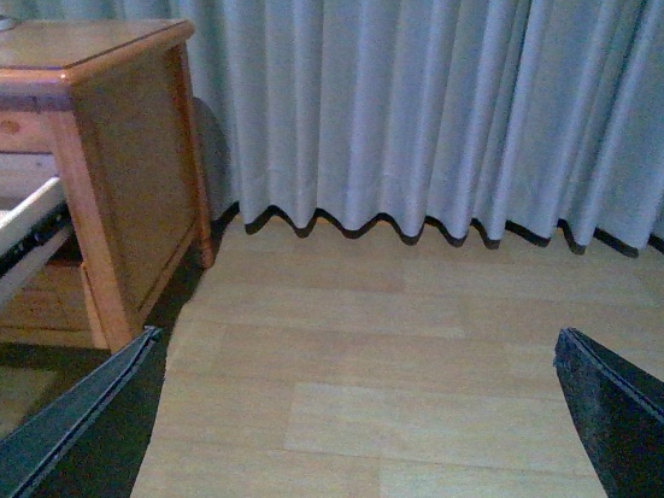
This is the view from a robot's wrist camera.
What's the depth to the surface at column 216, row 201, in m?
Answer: Close to 1.121 meters.
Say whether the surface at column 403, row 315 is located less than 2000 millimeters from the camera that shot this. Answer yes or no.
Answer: Yes.
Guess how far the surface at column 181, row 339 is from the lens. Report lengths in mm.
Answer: That's 866 millimeters.
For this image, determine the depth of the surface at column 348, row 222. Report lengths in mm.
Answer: It's 1139 millimeters away.
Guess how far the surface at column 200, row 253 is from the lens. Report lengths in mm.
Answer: It's roughly 1033 millimeters from the lens.
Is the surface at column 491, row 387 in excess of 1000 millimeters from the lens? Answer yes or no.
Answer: No.
